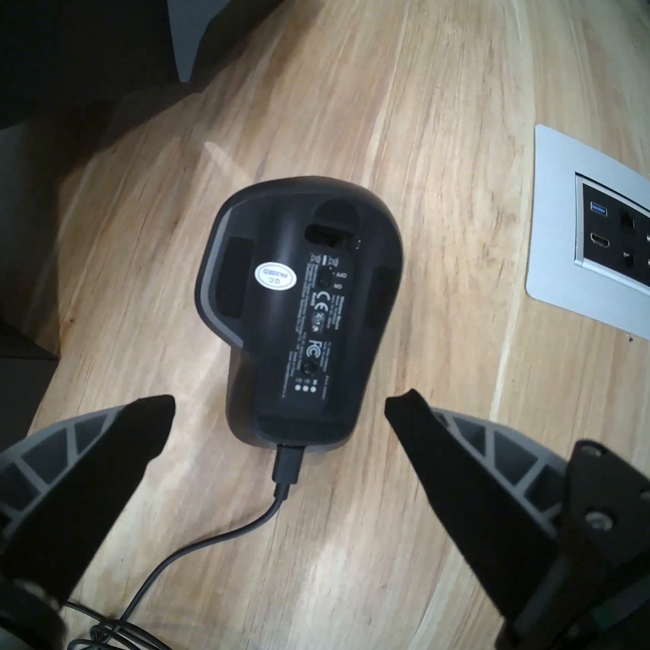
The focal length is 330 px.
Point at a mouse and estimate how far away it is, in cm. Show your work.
Position in the image: (295, 311)
Opposite edges: (251, 429), (330, 178)
Apparent span = √((330 − 251)² + (429 − 178)²) = 263 px
Real span ≈ 10.5 cm
Distance from the camera = focal length × real span / apparent span = 330 × 10.5 / 263 = 13.2 cm
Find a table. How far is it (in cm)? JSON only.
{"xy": [438, 98], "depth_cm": 19.1}
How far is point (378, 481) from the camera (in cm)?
15.6
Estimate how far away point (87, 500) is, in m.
0.068
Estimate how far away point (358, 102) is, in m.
0.194
